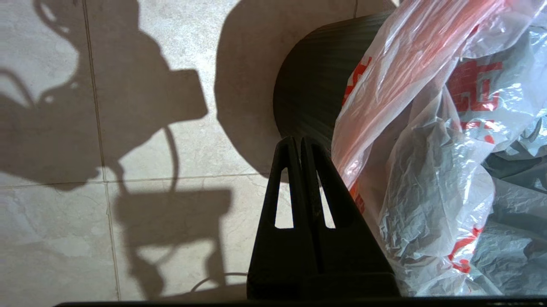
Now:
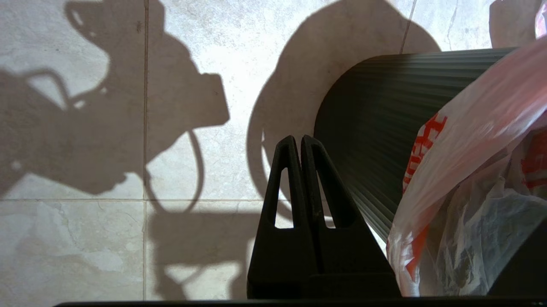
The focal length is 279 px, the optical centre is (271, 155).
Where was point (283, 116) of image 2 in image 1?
[240, 89]
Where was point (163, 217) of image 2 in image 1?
[127, 198]
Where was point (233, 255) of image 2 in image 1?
[205, 232]
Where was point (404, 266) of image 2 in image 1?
hidden
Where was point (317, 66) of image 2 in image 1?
[270, 36]
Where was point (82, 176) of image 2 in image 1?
[34, 161]
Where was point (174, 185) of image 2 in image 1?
[134, 165]
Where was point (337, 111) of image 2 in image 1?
[291, 80]
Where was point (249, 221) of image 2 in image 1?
[217, 198]
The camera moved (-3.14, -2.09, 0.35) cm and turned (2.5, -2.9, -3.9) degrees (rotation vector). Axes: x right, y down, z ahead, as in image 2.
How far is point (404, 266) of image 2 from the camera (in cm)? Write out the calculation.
Match in image 1: hidden, so can't triangulate
Depth by eye ≈ 15.7 cm
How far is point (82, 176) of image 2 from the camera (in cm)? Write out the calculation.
Match in image 1: (34, 161)
Lens distortion: small
Without the rotation = (34, 161) rotated by (-2.5, 2.9, 3.9) degrees = (57, 158)
Shift in x = 57 - 82 = -25 px
Pixels from centre = 57 - 271 = -214 px
Depth = (focal length × move right - pixels from centre × move ahead) / shift = (279 × (-3.14) - (-214) × 0.35) / (-25) = (-876.06 - (-74.9)) / (-25) = -801.16 / (-25) = 32.0 cm
